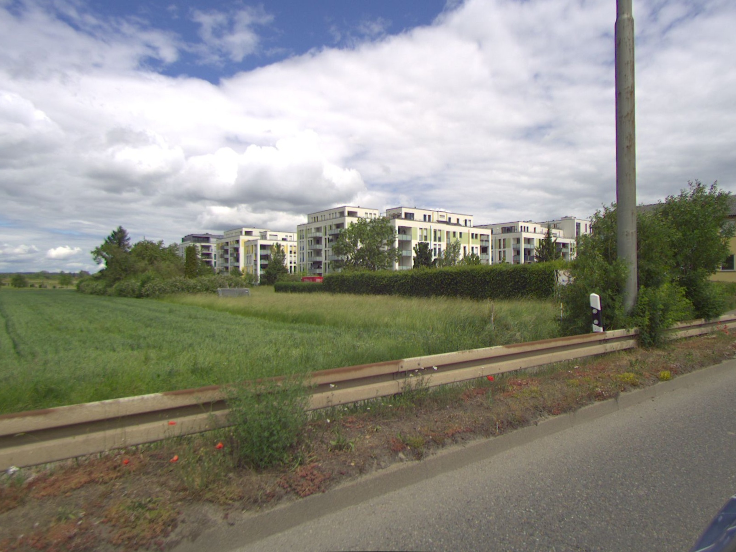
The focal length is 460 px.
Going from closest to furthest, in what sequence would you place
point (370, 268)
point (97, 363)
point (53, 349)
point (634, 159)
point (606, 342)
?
point (606, 342)
point (634, 159)
point (97, 363)
point (53, 349)
point (370, 268)

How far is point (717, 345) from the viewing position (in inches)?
316

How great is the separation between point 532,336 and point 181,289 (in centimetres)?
5041

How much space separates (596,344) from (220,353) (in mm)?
8592

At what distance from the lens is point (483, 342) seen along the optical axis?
14.9 m

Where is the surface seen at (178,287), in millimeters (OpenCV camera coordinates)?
(-23543, 1409, 57486)

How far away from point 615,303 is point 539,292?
106ft

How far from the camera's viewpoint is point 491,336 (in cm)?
1521

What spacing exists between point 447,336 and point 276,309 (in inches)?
691

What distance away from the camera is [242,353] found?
1299 cm

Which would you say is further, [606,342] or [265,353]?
[265,353]

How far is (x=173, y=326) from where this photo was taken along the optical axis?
22.2m

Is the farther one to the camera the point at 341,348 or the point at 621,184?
the point at 341,348

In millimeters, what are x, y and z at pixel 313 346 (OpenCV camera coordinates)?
(-1770, 2207, 14881)

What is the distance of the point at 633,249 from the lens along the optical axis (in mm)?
8294

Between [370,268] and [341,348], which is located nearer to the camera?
[341,348]

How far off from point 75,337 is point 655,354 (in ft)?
63.0

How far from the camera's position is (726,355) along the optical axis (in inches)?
301

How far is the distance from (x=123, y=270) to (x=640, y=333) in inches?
3336

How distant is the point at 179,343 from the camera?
15.0 metres

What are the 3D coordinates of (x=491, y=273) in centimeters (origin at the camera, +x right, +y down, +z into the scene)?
(1142, -22, 4178)

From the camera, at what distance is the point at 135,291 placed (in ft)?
201

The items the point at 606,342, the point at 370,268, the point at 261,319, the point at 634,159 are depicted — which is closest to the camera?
the point at 606,342
